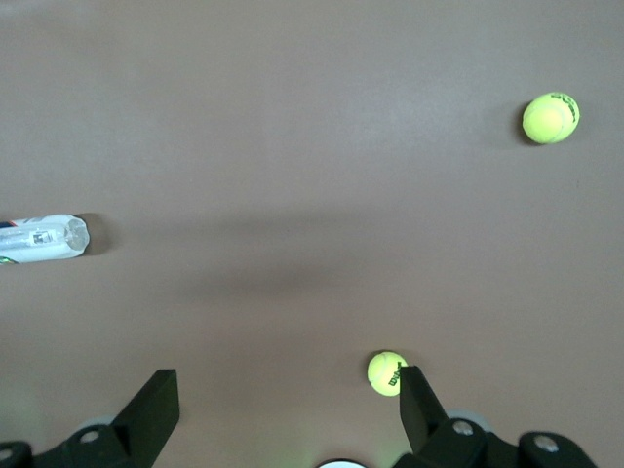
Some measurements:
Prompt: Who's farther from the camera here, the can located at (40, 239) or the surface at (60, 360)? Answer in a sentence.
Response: Between the can located at (40, 239) and the surface at (60, 360), the greater distance from the camera belongs to the surface at (60, 360).

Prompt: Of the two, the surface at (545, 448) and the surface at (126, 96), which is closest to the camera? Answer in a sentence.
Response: Between the surface at (545, 448) and the surface at (126, 96), the one that comes first in depth is the surface at (545, 448).

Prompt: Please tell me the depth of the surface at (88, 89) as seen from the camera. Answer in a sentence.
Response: From the look of it, the surface at (88, 89) is 60.3 cm from the camera.

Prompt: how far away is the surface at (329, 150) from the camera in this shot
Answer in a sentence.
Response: Measured from the camera, the surface at (329, 150) is 58.7 cm away.

